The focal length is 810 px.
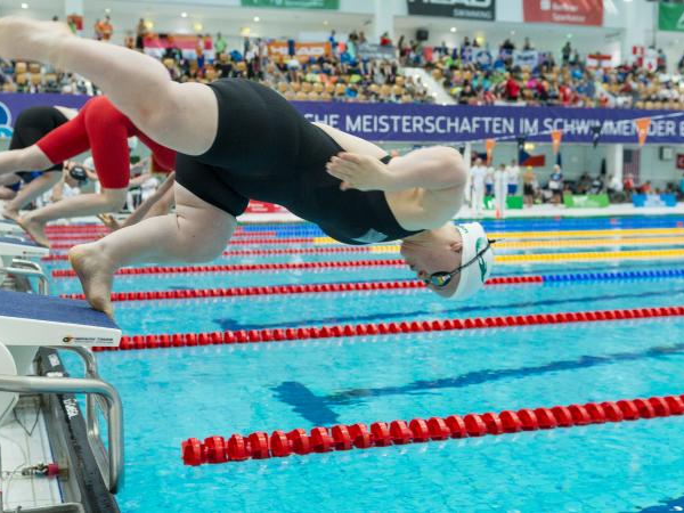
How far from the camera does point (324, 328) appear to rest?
512cm

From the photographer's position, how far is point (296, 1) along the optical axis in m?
25.2

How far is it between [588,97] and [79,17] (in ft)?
49.6

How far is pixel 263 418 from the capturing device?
332 cm

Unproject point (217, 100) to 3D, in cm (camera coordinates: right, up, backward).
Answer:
(-35, 44, -227)

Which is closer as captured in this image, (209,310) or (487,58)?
(209,310)

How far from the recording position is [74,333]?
1.91m

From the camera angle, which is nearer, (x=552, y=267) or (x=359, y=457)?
(x=359, y=457)

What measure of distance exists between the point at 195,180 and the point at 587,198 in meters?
20.9

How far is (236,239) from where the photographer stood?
38.4 feet

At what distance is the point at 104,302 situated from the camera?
97.2 inches

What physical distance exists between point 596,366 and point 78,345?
309cm

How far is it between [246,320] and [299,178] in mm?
3217

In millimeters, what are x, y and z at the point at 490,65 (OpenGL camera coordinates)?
(4802, 6168, -26388)

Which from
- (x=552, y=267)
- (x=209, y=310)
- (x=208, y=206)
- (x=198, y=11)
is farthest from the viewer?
(x=198, y=11)

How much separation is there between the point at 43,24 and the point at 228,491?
1.51m

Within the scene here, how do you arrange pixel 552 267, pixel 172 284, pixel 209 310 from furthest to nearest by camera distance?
pixel 552 267, pixel 172 284, pixel 209 310

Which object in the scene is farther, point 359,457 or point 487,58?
point 487,58

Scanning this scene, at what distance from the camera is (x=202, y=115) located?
2.22 meters

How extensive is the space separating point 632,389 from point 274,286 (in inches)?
150

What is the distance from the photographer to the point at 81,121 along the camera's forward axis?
4676 millimetres

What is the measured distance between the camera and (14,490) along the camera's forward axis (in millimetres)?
2432

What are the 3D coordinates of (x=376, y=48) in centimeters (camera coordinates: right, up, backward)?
(101, 606, -2373)
